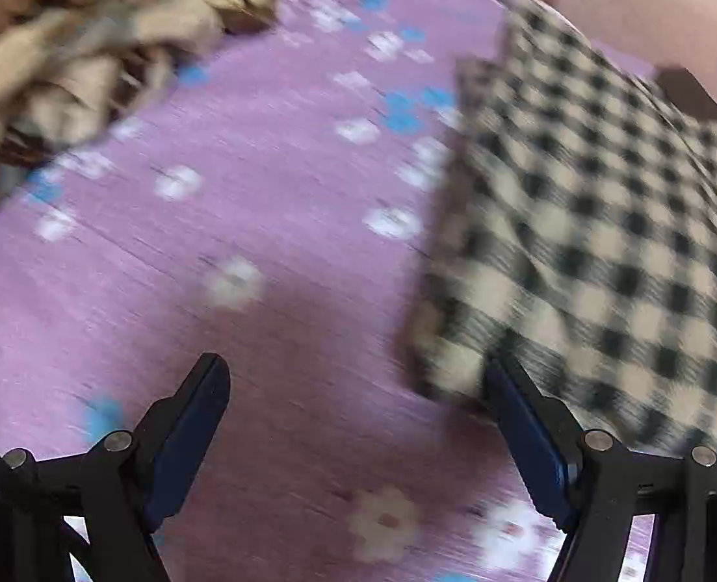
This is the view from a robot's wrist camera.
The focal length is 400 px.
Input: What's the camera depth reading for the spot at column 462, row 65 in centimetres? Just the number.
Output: 28.3
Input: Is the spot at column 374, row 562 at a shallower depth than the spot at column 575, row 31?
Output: Yes
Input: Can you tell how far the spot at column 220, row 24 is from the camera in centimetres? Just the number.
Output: 25.9
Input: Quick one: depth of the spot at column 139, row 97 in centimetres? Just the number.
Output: 24.3
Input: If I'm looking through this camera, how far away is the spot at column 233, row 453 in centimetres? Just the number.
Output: 13.4
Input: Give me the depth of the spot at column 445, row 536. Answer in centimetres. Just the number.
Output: 11.9
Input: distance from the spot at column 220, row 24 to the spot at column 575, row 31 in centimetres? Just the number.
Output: 27.6
